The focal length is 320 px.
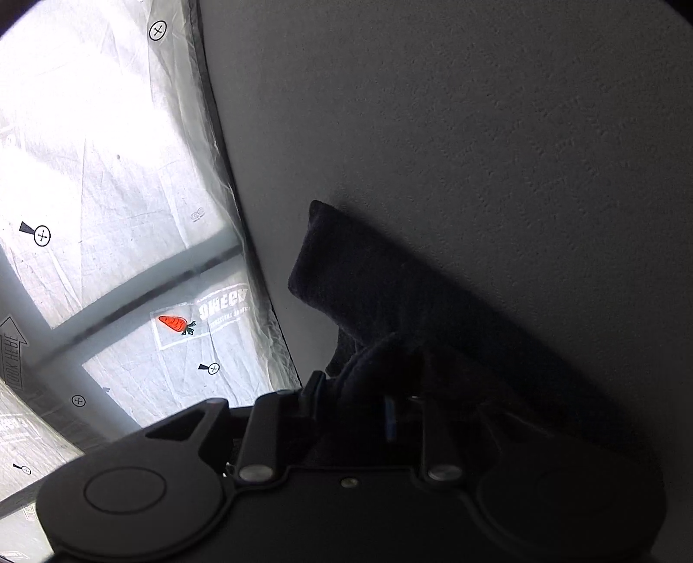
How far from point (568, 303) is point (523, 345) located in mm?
32

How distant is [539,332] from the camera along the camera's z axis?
0.372 ft

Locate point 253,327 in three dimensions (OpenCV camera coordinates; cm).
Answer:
(-18.8, 5.1, 59.1)

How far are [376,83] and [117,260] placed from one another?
0.42m

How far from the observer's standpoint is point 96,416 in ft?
1.40

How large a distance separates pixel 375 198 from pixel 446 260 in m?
0.05

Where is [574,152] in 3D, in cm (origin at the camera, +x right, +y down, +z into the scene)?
(6.4, -4.3, 6.9)

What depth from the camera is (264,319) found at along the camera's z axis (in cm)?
57.9

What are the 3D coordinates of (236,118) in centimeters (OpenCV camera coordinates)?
(-12.1, -19.0, 28.3)

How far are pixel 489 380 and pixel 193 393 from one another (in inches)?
23.74

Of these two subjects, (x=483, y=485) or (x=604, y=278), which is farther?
(x=604, y=278)

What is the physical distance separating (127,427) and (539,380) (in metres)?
0.67

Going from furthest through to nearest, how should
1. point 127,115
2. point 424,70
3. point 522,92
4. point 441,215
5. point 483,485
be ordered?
point 127,115
point 441,215
point 424,70
point 522,92
point 483,485

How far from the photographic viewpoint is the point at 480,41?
72 mm

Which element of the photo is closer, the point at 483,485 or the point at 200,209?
the point at 483,485

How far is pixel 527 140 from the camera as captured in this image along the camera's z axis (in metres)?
0.08

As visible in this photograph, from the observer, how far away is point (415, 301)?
15.8 centimetres

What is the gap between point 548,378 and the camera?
0.381 ft

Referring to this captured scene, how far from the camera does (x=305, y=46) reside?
0.14 meters

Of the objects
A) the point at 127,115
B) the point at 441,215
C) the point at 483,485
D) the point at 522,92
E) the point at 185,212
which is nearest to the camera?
the point at 483,485

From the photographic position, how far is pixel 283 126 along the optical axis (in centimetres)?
21.0

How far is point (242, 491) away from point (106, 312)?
1.571 feet

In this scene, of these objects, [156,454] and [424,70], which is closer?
[156,454]
